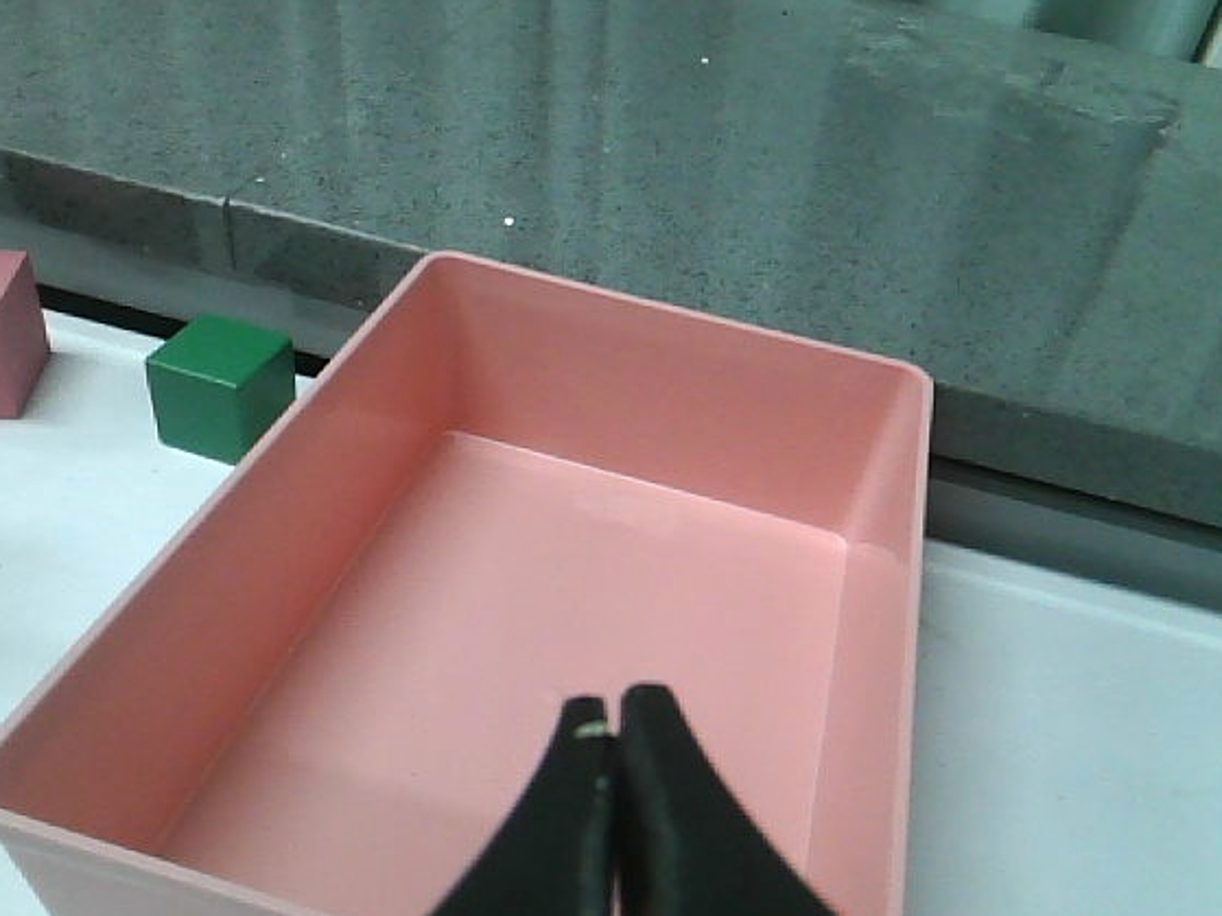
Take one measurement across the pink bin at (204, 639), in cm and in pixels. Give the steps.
Physical size ≈ 25.4 cm
Edge pixels: (92, 628), (915, 671)
Apparent size = sqrt((915 - 92)^2 + (671 - 628)^2) = 824 px
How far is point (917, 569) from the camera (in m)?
0.391
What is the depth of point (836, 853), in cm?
36.0
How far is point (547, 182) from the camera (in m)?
0.601
